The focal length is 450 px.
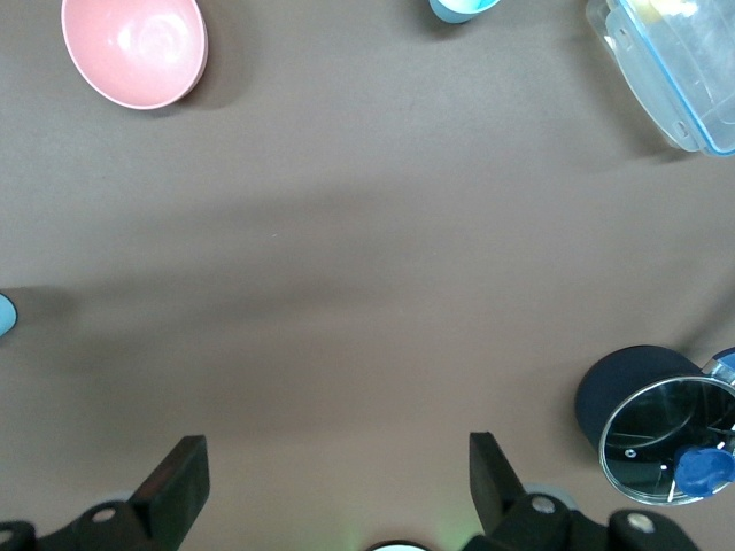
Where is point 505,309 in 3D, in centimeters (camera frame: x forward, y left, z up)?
(54.3, -16.5, -3.9)

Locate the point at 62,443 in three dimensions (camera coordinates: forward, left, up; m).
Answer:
(0.632, 0.442, -0.239)

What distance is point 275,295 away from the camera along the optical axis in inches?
21.61

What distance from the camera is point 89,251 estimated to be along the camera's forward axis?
21.28 inches

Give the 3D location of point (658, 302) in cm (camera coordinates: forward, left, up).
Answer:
(53.3, -34.8, -3.0)

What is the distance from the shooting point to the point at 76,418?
0.618 metres

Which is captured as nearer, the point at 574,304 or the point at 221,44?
the point at 221,44

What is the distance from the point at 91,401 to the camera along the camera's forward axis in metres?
0.608

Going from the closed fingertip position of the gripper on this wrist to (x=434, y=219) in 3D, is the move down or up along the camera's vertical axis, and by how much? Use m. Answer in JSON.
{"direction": "up", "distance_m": 0.126}

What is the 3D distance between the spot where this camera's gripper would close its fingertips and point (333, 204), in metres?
0.377

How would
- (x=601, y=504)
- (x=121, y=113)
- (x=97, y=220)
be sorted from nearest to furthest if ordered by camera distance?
(x=121, y=113) → (x=97, y=220) → (x=601, y=504)

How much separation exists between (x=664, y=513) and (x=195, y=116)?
2.671 feet

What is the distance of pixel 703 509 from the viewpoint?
24.54 inches

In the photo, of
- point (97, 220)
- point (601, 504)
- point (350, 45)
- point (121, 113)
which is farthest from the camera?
point (601, 504)

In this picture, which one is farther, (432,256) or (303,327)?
(303,327)

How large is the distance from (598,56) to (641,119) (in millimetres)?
82

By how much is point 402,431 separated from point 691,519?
43.9 cm

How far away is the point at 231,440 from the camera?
618 mm

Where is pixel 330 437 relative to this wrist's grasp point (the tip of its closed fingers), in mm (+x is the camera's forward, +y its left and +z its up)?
(447, 45, -161)

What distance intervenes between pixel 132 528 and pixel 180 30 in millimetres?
494

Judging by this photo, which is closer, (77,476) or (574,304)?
(574,304)

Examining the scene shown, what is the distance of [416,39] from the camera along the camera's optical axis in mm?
456

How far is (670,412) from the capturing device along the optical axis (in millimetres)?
555

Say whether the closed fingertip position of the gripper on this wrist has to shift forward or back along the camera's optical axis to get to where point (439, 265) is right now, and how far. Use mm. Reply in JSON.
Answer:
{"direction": "forward", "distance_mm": 365}

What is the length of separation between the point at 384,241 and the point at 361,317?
0.329ft

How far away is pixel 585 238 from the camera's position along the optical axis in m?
0.512

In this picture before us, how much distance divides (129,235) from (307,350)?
0.844 feet
